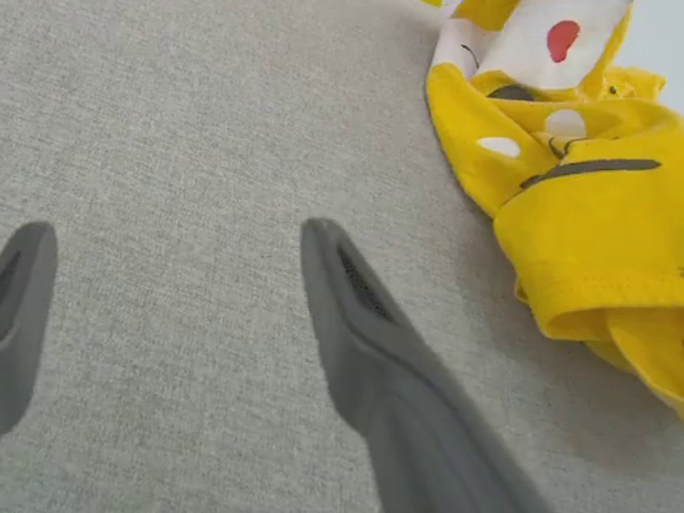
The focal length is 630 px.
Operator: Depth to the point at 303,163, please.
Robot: 24.2 cm
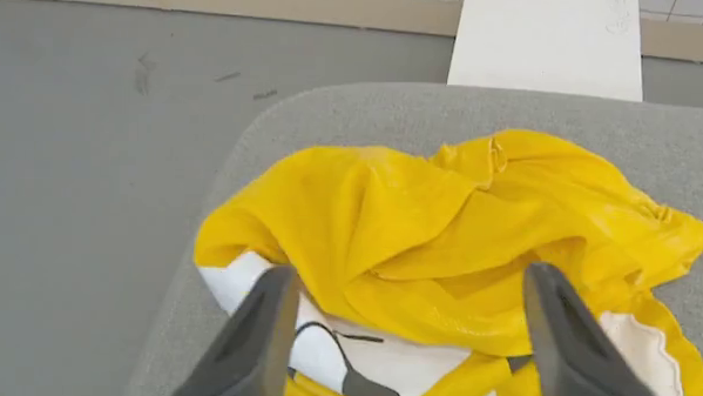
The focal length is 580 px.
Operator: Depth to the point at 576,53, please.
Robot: 68.0 cm
